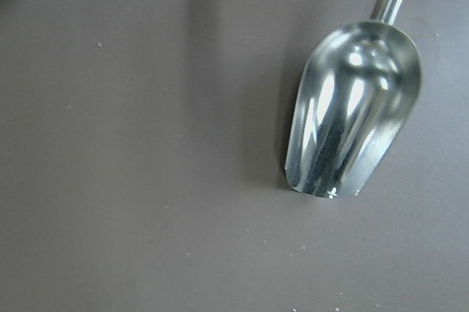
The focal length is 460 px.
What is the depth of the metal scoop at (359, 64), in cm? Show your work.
Real span ≈ 9.0 cm
Opposite edges: (320, 43), (417, 94)
Apparent span = √((417 − 320)² + (94 − 43)²) = 110 px
Depth = focal length × real span / apparent span = 460 × 9.0 / 110 = 37.6 cm
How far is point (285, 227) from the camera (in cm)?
39.3
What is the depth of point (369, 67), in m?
0.369
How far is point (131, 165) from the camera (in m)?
0.376
